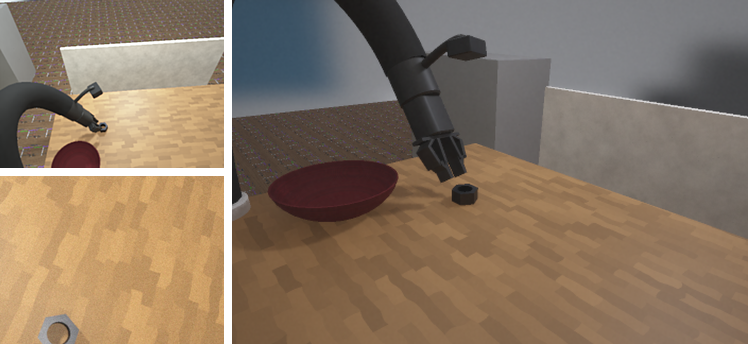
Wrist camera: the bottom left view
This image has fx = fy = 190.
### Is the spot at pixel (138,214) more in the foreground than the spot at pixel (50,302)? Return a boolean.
False

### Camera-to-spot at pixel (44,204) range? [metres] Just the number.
0.257

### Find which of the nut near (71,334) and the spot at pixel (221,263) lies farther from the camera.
spot at pixel (221,263)

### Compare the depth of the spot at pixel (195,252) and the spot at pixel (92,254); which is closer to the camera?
spot at pixel (92,254)

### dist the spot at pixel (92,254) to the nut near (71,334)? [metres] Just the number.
0.109

